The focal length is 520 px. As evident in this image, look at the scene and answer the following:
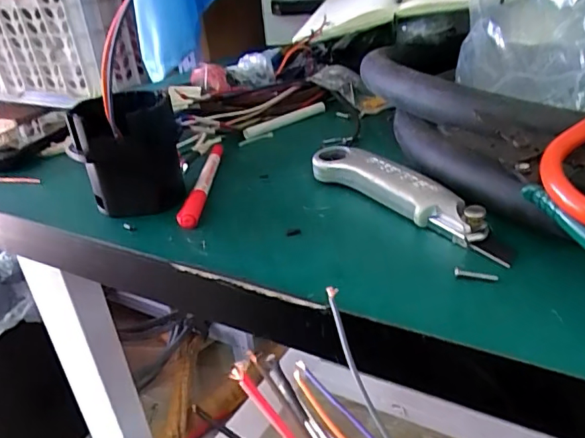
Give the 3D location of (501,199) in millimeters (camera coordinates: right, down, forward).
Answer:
(128, -12, 311)

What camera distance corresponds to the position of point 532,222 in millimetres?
293

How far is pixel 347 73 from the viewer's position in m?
0.566

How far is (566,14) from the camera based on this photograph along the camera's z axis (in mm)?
425

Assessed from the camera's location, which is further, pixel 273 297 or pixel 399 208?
pixel 399 208

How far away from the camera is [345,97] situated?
558 millimetres

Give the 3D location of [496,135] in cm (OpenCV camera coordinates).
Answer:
(13.0, -5.3, 32.3)

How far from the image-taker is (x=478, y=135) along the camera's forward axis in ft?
1.122

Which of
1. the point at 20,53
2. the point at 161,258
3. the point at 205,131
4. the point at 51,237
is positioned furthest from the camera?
the point at 20,53

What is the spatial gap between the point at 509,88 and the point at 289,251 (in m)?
0.236

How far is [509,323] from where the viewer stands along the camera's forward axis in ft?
0.790

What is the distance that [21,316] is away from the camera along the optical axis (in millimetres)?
874

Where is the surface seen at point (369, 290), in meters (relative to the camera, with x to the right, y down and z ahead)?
(0.041, 0.038, 0.273)

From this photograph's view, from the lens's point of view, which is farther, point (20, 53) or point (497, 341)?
point (20, 53)

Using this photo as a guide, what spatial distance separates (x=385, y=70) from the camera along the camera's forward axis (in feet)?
1.486

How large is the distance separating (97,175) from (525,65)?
1.143 ft

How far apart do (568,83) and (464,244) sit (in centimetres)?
17.2

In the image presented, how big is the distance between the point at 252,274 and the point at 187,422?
1001mm

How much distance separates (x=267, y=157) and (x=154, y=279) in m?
0.176

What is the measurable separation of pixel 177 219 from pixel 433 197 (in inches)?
6.62

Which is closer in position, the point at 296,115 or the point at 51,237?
the point at 51,237

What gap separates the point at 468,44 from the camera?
0.460 m

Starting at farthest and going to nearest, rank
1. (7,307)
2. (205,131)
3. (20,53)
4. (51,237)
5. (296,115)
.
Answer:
(20,53) > (7,307) > (296,115) > (205,131) > (51,237)
